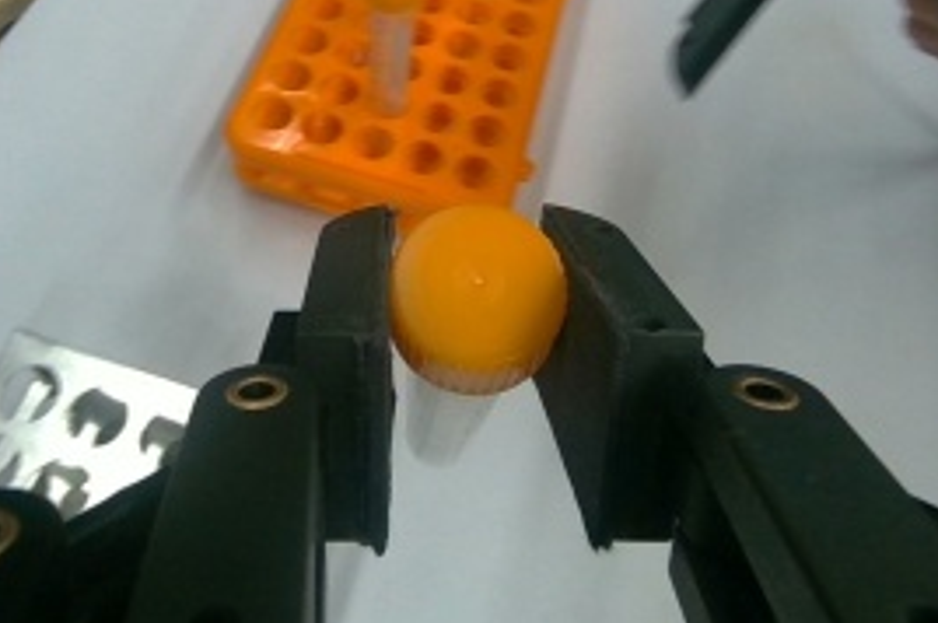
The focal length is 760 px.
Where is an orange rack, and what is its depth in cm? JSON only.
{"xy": [341, 159], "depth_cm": 31.2}
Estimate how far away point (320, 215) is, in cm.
35.6
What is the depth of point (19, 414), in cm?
22.7
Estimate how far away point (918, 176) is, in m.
0.396
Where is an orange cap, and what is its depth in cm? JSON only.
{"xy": [474, 271], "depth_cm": 8.6}
